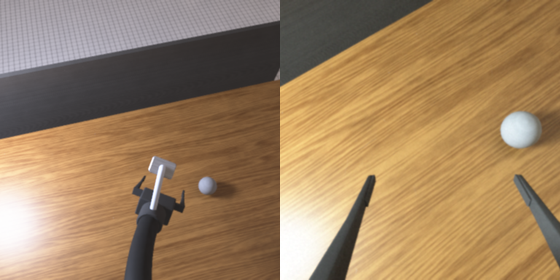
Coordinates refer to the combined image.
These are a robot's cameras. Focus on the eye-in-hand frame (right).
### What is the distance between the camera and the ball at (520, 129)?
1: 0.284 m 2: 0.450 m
1

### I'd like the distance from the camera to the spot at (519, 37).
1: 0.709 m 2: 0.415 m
2

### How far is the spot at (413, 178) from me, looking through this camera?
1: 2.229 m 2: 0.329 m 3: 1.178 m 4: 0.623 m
2

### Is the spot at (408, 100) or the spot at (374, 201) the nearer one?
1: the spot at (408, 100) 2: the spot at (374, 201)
2

